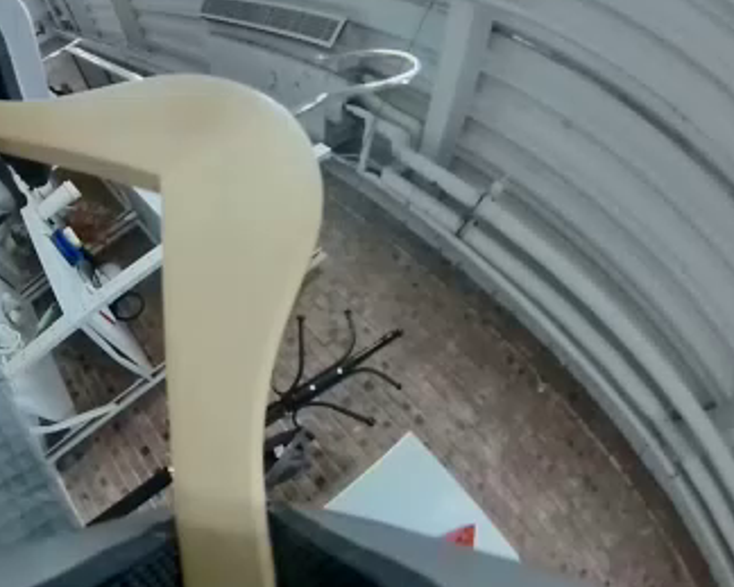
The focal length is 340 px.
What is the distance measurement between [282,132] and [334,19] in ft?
6.484

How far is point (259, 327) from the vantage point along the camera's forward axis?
0.080 m

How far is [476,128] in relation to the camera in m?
1.723

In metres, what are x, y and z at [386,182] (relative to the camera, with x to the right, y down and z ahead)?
(0.112, -0.561, 1.784)

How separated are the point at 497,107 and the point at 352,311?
3.850ft

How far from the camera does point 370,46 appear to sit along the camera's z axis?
68.94 inches

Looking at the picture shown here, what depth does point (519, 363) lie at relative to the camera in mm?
1661

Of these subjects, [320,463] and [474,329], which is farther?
[474,329]

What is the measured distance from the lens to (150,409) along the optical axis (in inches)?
48.41

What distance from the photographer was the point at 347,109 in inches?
68.73

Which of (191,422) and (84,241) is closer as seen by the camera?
(191,422)

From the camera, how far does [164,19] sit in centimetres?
256.0

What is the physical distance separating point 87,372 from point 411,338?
157.9 cm

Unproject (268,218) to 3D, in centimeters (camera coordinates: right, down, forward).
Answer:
(-2.5, -2.0, 8.6)

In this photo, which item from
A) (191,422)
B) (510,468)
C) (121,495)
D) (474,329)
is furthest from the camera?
(474,329)

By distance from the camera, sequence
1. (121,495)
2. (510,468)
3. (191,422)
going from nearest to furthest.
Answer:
(191,422), (121,495), (510,468)

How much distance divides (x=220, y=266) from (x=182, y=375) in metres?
0.035

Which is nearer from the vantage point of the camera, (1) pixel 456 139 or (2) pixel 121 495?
(2) pixel 121 495

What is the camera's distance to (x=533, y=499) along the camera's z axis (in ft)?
4.444

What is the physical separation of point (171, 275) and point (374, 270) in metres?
1.716

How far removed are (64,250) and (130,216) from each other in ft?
2.513

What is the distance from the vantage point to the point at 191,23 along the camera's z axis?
2.408m

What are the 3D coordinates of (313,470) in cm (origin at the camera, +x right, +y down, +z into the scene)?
(-17.8, 70.1, 125.8)
